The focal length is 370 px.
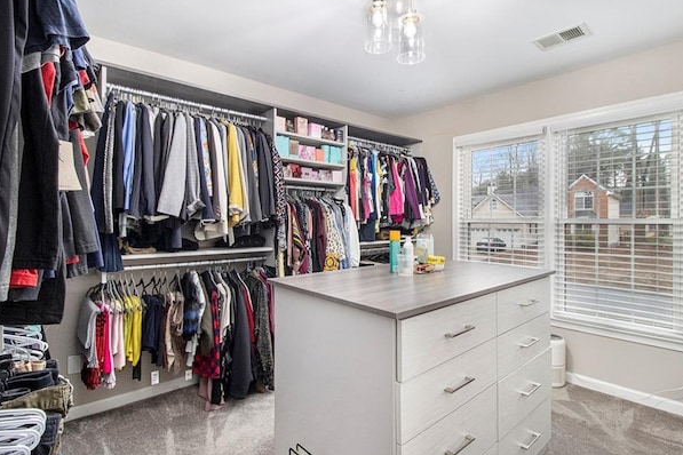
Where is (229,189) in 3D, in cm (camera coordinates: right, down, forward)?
(-78, -27, 257)

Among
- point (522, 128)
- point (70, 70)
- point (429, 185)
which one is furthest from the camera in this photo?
point (429, 185)

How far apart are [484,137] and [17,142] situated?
144 inches

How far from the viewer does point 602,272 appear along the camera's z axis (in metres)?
2.97

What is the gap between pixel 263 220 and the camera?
2.79 m

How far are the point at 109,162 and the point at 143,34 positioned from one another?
3.25 feet

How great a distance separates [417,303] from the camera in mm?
1261

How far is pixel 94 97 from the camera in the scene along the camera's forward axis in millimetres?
1489

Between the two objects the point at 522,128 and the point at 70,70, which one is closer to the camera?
the point at 70,70

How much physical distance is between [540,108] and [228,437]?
357 centimetres

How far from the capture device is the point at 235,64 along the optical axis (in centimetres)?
298

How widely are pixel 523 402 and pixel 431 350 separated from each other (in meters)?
0.84

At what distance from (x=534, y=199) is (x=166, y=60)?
334cm

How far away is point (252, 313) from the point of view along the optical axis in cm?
272

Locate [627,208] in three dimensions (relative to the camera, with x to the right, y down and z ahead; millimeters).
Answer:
(2209, -145, 2821)

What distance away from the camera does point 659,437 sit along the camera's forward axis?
221 centimetres

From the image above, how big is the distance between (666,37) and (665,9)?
43 centimetres

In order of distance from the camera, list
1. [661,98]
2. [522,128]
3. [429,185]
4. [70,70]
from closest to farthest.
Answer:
[70,70]
[661,98]
[522,128]
[429,185]

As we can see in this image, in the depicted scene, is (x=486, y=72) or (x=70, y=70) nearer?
(x=70, y=70)

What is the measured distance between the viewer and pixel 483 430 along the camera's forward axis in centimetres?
148

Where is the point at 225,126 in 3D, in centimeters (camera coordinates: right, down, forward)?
(-83, -73, 266)

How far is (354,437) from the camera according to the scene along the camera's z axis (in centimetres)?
129

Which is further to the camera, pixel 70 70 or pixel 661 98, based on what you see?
pixel 661 98
